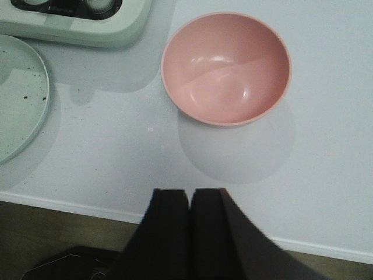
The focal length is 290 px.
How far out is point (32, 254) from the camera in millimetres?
1060

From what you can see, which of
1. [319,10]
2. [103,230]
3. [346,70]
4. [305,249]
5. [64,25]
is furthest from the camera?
[103,230]

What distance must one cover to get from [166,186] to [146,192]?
0.90 inches

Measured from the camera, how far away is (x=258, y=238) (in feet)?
0.255

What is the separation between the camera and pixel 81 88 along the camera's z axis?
0.366 metres

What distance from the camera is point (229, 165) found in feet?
1.066

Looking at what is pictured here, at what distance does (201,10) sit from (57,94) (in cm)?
22.2

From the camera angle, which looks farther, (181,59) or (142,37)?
(142,37)

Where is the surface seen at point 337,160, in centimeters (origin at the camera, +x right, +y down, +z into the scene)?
(16.9, 3.0, 32.1)

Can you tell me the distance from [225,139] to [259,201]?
7.7cm

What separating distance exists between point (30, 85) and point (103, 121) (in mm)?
108

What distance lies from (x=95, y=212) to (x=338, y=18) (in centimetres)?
38.9

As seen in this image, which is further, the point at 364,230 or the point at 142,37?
the point at 142,37

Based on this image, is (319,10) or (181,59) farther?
(319,10)

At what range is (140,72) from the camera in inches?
14.58

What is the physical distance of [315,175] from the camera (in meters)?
0.317

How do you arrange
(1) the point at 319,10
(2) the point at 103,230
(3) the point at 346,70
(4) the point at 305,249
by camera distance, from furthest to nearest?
(2) the point at 103,230 → (1) the point at 319,10 → (3) the point at 346,70 → (4) the point at 305,249

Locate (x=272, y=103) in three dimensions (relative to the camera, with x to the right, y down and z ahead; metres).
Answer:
(0.089, -0.031, 0.291)

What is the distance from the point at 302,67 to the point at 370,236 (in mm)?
202

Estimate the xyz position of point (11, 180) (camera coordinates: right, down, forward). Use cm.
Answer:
(-19.8, 5.4, 33.1)

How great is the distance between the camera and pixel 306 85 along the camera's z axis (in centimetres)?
35.3

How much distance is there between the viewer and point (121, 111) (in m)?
0.353

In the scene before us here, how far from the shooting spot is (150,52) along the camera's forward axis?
379 millimetres
